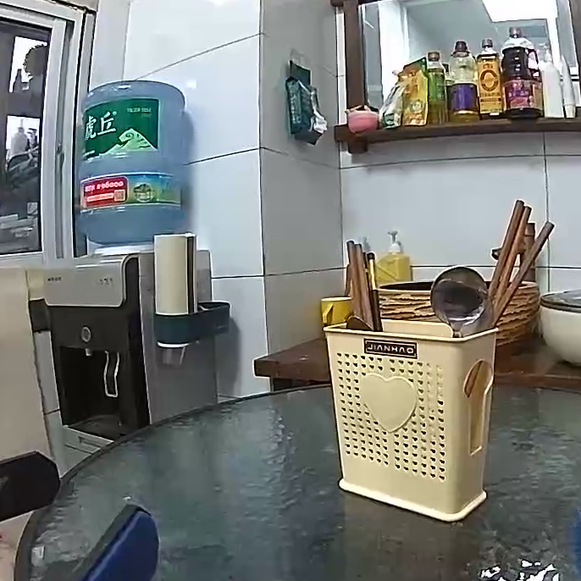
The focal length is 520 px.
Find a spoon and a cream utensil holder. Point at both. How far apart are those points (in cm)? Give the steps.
Spoon: at (460, 292), depth ≈ 41.3 cm
Cream utensil holder: at (408, 387), depth ≈ 42.0 cm
Difference across the image ≈ 8.7 cm
Depth difference = 42.0 - 41.3 = 0.7 cm
Distance = √(difference across the image² + depth difference²) = √(8.7² + 0.7²) = 8.7 cm
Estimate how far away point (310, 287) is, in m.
1.371
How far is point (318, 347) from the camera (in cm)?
128.6
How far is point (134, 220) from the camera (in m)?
1.074
